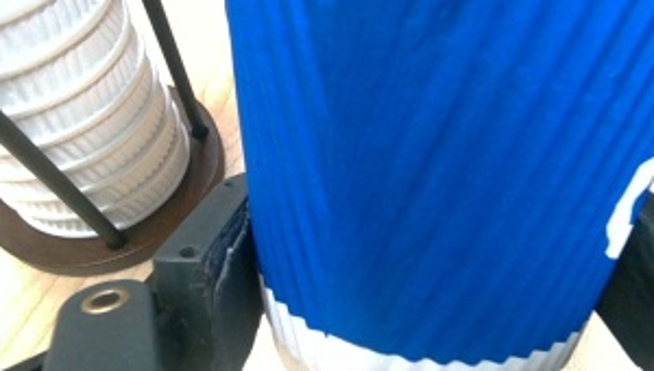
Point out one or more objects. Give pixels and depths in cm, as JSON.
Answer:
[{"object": "blue cup", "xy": [456, 151], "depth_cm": 4.7}]

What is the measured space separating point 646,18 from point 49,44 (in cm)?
15.1

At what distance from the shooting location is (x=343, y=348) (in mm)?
66

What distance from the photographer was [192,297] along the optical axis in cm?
6.8

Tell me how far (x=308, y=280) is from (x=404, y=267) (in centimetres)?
1.4

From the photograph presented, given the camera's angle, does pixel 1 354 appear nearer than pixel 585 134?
No

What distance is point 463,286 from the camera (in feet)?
0.185

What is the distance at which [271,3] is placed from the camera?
46 millimetres

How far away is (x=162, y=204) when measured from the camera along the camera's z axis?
21.9 centimetres

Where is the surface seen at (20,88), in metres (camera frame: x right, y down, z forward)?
(-0.089, -0.028, 0.146)

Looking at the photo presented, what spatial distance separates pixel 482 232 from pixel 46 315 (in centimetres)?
20.9

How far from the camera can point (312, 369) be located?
7.3 centimetres

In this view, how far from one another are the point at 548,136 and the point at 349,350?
0.039 metres

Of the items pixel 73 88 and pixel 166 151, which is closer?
pixel 73 88

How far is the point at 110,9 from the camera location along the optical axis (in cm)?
15.8

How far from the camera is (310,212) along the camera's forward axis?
0.184 feet

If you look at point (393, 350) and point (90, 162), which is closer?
point (393, 350)

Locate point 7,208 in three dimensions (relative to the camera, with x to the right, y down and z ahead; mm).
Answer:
(-140, 10, 222)
